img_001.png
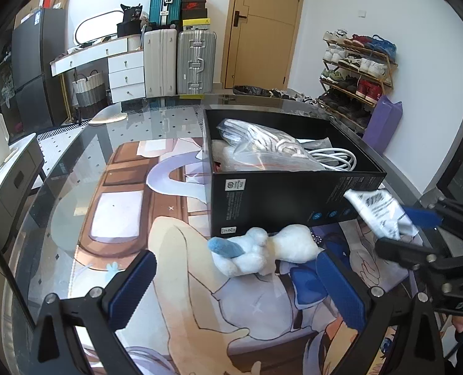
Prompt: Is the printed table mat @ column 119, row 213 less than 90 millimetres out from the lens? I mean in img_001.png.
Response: no

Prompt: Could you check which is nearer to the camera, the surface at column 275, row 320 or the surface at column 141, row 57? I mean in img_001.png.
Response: surface at column 275, row 320

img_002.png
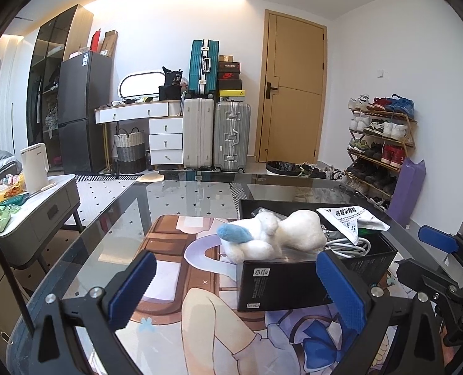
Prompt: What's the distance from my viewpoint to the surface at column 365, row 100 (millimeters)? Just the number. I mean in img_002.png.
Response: 1287

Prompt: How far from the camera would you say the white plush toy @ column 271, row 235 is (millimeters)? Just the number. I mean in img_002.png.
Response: 130

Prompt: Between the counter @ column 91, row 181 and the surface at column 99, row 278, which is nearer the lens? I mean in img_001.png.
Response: surface at column 99, row 278

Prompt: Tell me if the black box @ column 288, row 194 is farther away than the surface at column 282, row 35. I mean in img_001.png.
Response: no

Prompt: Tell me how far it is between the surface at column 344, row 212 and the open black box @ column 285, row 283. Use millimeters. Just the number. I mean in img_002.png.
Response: 126

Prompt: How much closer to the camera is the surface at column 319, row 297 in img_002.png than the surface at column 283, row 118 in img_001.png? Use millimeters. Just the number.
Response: 59

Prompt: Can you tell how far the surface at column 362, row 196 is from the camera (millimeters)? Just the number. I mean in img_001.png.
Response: 126

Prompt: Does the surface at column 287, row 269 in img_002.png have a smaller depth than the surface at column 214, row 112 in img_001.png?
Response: yes

